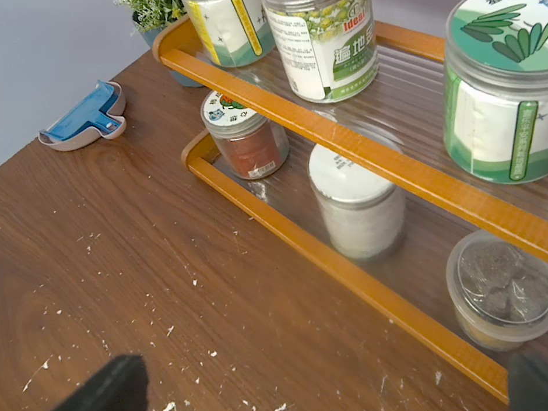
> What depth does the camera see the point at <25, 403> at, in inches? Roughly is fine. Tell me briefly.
Looks like 18 inches.
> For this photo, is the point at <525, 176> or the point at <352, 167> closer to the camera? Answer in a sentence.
The point at <525, 176> is nearer.
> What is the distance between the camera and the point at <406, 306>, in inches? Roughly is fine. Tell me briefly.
About 14 inches from the camera.
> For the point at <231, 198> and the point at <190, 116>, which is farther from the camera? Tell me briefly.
Farther: the point at <190, 116>
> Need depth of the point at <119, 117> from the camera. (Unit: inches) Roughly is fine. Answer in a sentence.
It's roughly 24 inches from the lens.
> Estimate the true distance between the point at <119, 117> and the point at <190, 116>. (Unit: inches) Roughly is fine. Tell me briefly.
~4 inches
